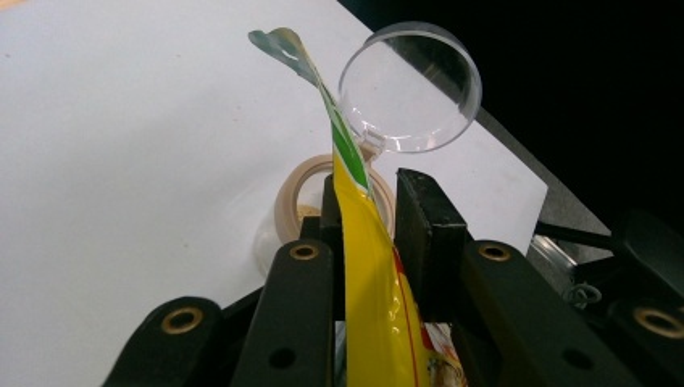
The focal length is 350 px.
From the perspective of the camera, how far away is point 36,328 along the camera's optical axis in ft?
0.687

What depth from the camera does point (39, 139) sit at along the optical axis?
0.250 metres

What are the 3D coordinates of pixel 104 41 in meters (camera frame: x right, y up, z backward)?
(-0.206, 0.132, -0.300)

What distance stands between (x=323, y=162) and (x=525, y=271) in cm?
16.6

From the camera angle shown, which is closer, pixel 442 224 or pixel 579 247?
pixel 442 224

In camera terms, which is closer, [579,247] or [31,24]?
[31,24]

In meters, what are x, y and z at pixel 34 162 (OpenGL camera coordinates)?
(-0.216, 0.022, -0.244)

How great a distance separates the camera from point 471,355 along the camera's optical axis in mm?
69

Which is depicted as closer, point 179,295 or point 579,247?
point 179,295

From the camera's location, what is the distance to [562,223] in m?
1.358

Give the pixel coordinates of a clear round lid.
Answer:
(412, 89)

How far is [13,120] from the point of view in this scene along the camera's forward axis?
0.249 meters

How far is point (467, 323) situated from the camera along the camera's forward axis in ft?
0.250

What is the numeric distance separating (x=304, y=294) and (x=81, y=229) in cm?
24.4

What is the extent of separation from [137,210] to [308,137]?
16.0 cm

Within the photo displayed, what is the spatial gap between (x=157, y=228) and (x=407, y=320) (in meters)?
0.235

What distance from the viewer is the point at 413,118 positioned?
0.718 ft

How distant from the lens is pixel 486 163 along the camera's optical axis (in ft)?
1.385
